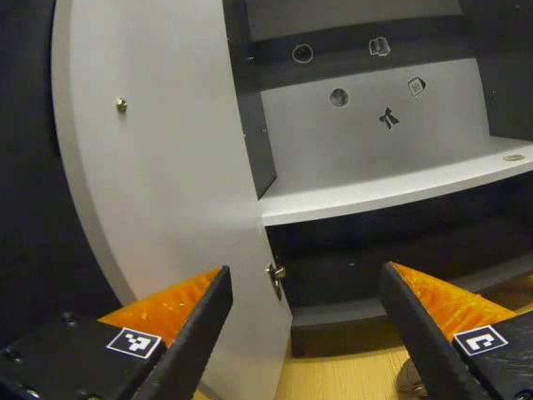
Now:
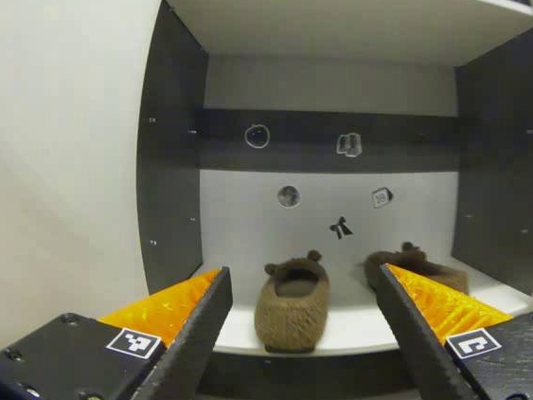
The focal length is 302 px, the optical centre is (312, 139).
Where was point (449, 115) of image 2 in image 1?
[455, 13]
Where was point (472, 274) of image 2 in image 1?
[508, 141]
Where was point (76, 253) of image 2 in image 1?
[205, 104]
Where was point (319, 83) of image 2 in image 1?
[342, 6]
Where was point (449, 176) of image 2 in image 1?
[469, 61]
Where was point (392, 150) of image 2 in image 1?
[415, 48]
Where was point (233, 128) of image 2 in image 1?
[281, 51]
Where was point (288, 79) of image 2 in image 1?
[315, 7]
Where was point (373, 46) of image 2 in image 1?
out of view
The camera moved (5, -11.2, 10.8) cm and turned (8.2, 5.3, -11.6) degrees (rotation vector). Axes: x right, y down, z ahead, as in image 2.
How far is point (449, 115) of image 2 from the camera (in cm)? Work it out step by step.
Match in image 1: (455, 13)
Lens distortion: too large to triangulate
Depth: about 54.1 cm
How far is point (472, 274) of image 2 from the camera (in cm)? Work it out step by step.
Match in image 1: (508, 141)
Lens distortion: too large to triangulate
Depth: about 41.4 cm
